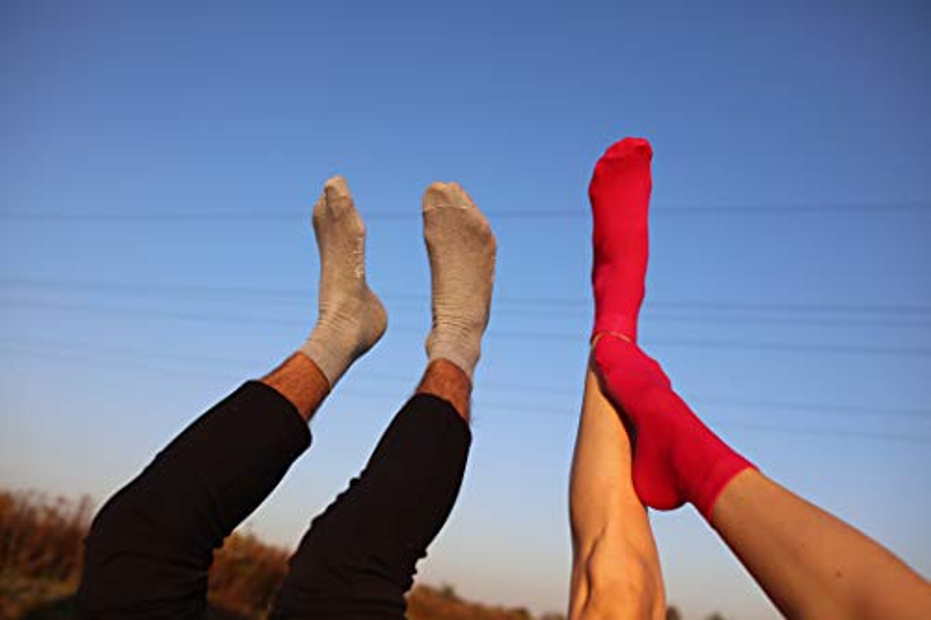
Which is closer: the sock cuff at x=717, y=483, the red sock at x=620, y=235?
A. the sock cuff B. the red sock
A
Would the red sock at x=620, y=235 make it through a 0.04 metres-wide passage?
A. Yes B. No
B
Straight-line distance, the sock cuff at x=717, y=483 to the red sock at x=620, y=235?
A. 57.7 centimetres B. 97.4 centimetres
A
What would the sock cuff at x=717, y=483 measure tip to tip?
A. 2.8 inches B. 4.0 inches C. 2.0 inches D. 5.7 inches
A
